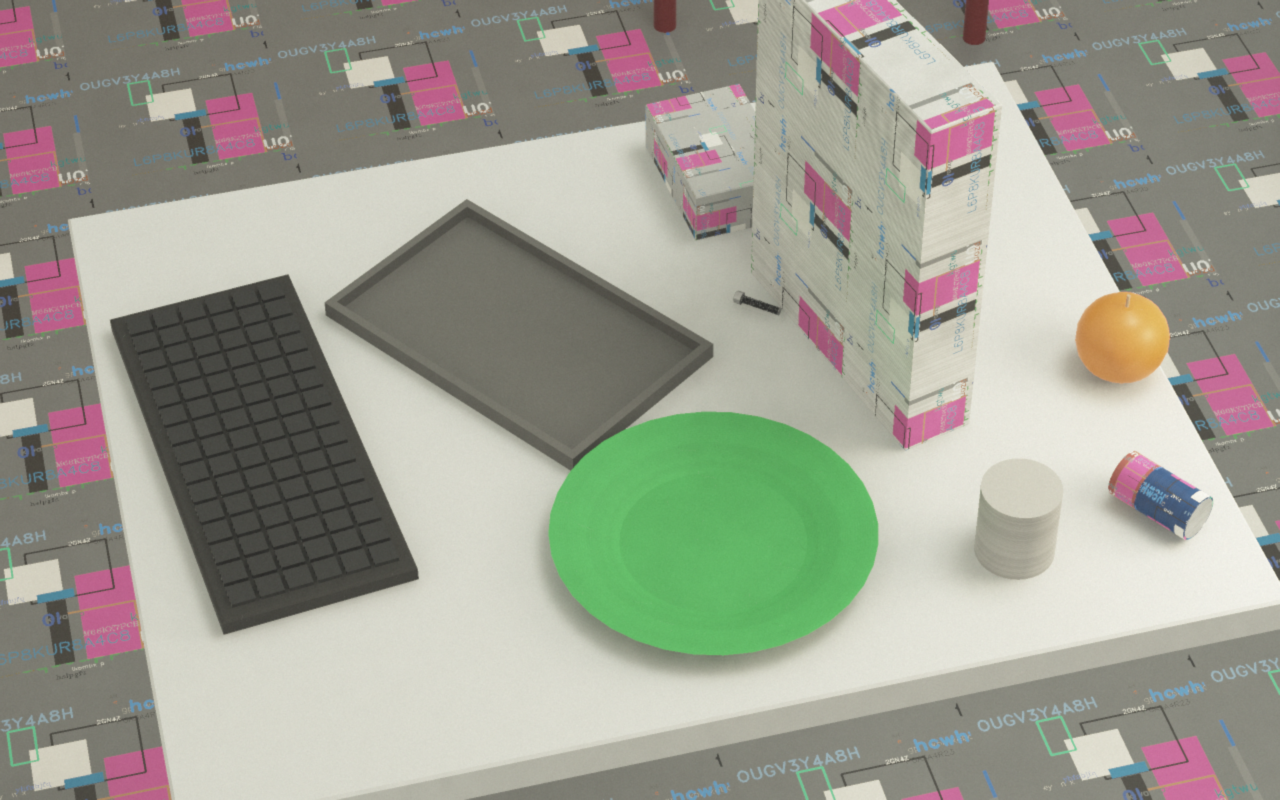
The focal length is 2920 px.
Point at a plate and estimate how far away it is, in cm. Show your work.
Pixel: (713, 533)
Endpoints: (548, 533), (877, 533)
Size in the image = 877 - 548 = 329 px
Real size ≈ 21.3 cm
Depth = focal length * real size / size in the image = 2920 * 21.3 / 329 = 189.0 cm
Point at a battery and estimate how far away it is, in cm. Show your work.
Pixel: (1160, 495)
Endpoints: (1116, 468), (1205, 522)
Size in the image = sqrt((1205 - 1116)^2 + (522 - 468)^2) = 104 px
Real size ≈ 6.7 cm
Depth = focal length * real size / size in the image = 2920 * 6.7 / 104 = 188.1 cm
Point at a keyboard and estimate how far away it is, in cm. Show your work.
Pixel: (261, 454)
Endpoints: (168, 484), (351, 417)
Size in the image = sqrt((351 - 168)^2 + (484 - 417)^2) = 195 px
Real size ≈ 13.1 cm
Depth = focal length * real size / size in the image = 2920 * 13.1 / 195 = 196.2 cm
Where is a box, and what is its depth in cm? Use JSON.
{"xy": [875, 202], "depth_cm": 187.0}
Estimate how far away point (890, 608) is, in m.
1.866
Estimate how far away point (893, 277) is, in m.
1.885
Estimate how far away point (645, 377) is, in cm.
201.2
